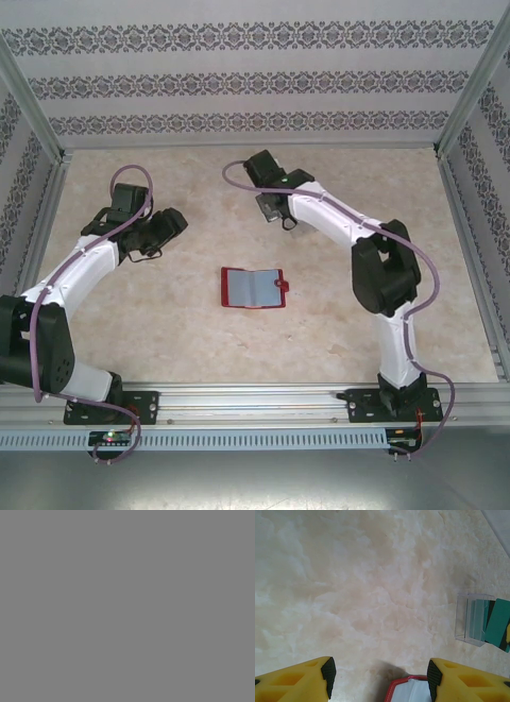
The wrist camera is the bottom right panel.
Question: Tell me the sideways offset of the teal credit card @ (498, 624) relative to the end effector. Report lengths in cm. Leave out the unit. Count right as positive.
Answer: 21.8

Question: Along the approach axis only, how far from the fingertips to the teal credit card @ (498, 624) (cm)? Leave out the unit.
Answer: 17.7

